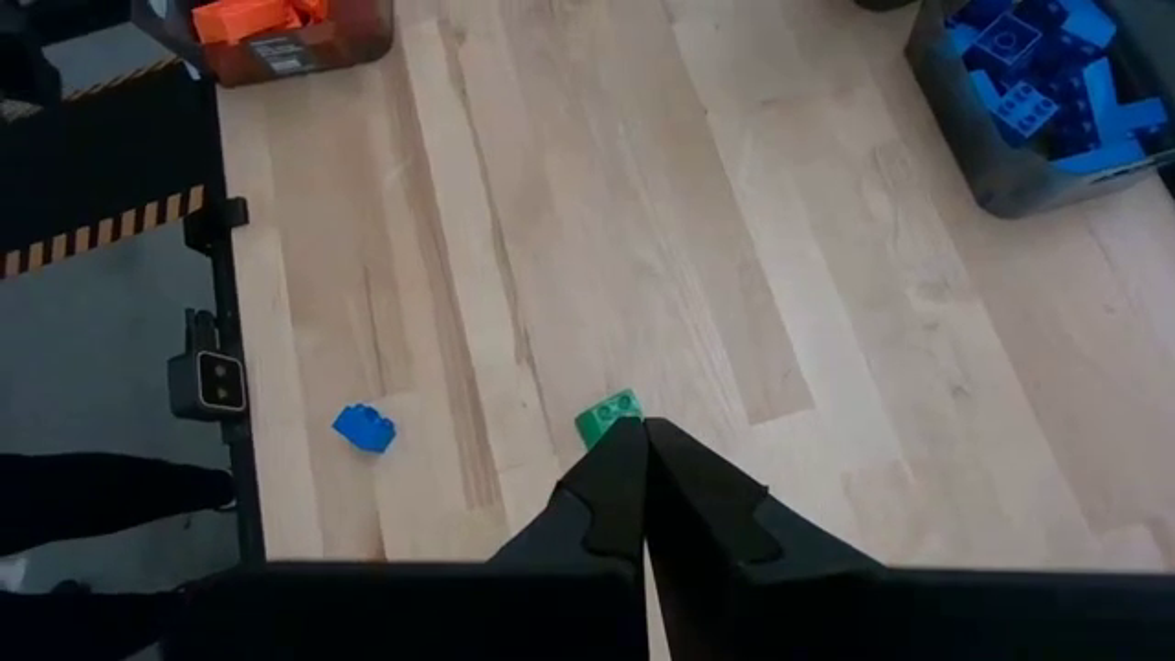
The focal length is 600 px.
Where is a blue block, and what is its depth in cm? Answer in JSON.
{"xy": [364, 428], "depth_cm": 42.6}
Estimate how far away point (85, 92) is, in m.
1.676
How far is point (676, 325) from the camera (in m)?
0.452
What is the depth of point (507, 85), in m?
0.524
